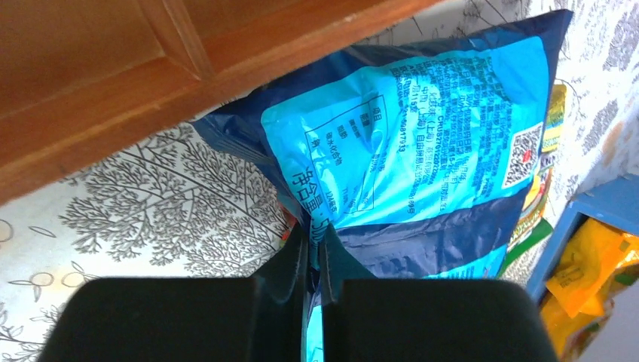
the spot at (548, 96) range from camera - 5.9in.
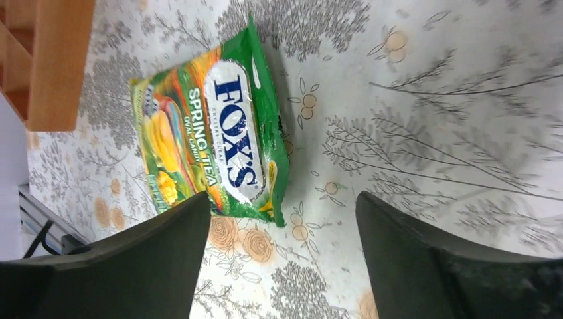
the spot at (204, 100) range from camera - 8.0in.
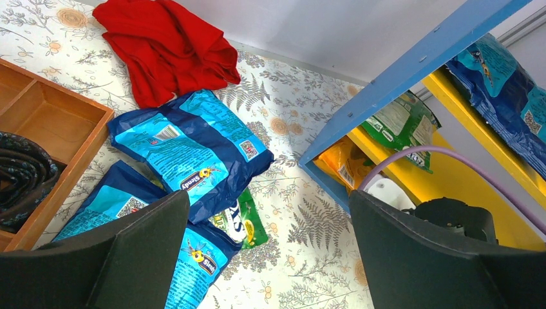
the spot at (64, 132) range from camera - 14.1in.
